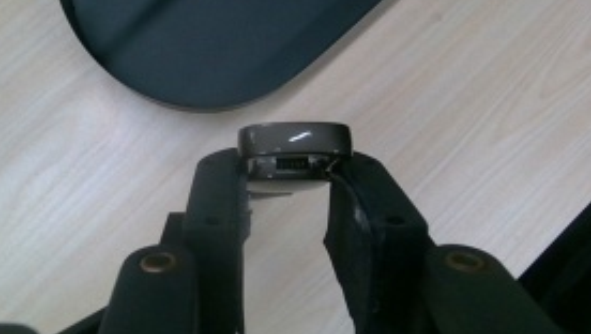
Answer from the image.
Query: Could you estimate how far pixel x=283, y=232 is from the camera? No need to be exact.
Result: 27 cm
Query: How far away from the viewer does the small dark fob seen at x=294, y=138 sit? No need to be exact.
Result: 12 cm
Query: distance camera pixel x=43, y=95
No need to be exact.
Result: 24 cm
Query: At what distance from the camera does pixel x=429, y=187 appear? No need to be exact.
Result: 29 cm
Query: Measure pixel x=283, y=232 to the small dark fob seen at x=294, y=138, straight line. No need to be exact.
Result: 16 cm
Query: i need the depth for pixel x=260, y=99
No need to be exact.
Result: 25 cm
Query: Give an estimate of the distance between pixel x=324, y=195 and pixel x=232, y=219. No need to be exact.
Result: 20 cm
